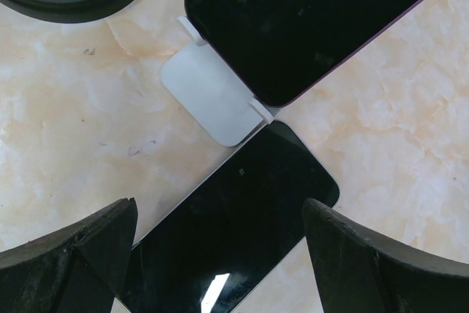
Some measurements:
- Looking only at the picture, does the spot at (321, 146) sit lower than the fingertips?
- No
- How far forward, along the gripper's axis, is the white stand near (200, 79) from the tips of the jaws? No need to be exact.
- 8 centimeters
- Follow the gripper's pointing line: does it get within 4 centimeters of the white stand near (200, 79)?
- Yes
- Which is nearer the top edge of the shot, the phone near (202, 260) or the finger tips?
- The finger tips
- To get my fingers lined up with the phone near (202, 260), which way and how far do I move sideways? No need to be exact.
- Left by 1 centimeter
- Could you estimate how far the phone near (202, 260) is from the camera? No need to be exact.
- 18 centimeters
